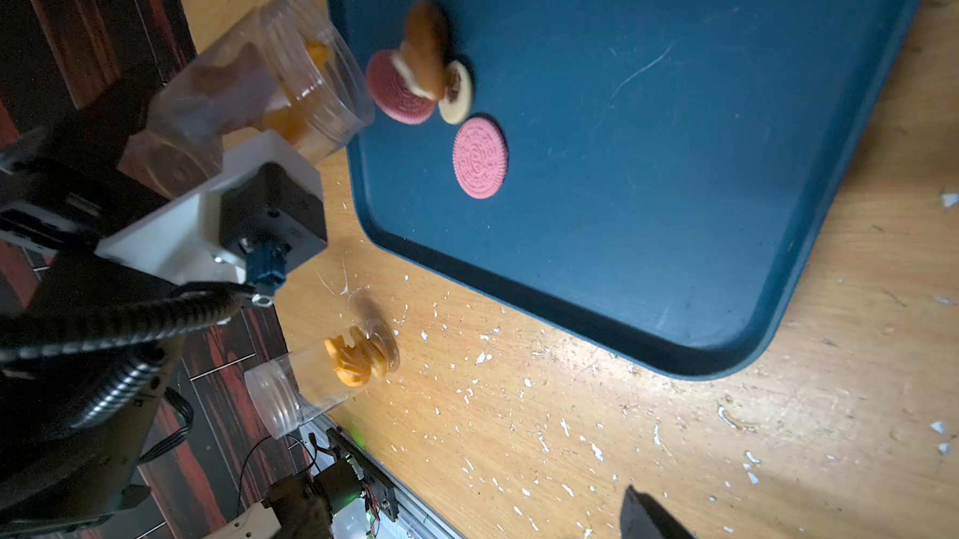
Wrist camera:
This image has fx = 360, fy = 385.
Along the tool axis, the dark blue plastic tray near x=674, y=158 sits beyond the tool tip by 0.10 m.
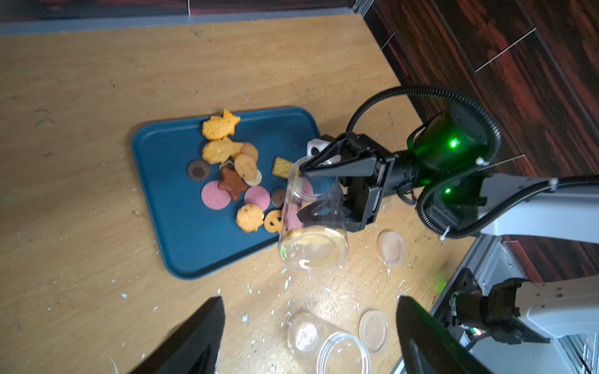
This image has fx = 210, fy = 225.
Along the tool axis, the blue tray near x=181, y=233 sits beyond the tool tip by 0.17 m.
